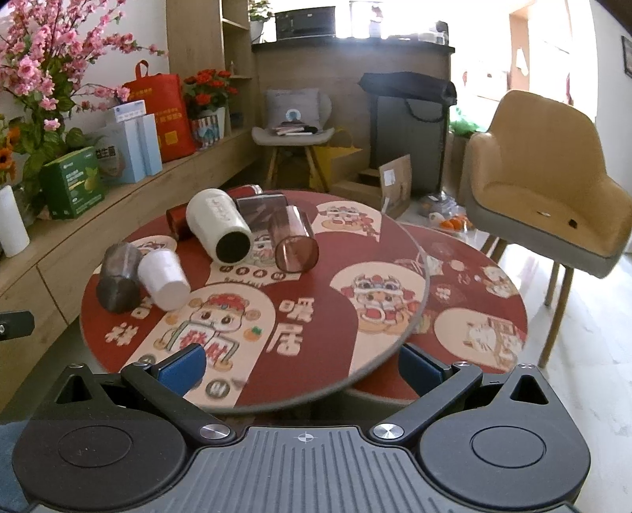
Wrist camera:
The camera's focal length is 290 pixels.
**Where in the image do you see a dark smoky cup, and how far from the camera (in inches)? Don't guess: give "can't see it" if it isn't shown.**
x=119, y=276, 12.8 inches

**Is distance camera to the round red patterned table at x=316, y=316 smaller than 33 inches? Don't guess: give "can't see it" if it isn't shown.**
yes

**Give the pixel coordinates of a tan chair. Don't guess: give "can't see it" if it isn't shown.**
x=545, y=190

